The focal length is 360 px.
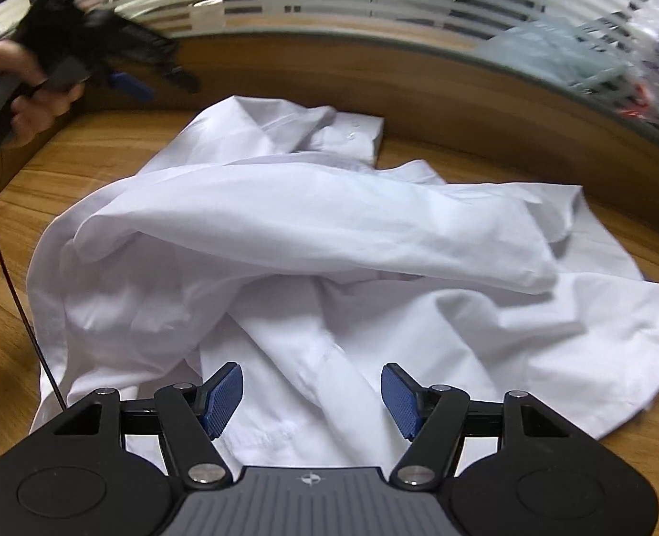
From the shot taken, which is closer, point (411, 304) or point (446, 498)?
point (446, 498)

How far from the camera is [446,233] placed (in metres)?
0.223

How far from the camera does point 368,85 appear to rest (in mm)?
403

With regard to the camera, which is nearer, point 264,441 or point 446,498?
point 446,498

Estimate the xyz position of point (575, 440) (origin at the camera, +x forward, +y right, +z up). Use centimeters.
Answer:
(5.8, 5.5, -3.7)

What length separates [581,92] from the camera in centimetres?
33.5

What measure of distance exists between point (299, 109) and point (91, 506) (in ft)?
1.440

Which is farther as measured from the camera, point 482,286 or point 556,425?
point 482,286

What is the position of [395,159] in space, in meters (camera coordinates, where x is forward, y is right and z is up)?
(0.408, 0.078, 0.130)

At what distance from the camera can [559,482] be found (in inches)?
1.81

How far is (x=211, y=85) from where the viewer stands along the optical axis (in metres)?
0.430

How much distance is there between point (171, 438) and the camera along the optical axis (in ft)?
0.212

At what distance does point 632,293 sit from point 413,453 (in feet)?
1.070

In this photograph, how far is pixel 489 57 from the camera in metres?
0.344

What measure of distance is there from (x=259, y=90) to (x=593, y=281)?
446 mm

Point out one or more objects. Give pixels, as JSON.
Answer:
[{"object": "white shirt", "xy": [303, 251]}]

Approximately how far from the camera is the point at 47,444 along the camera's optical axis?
1.97 inches

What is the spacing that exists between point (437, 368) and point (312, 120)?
31.2 centimetres
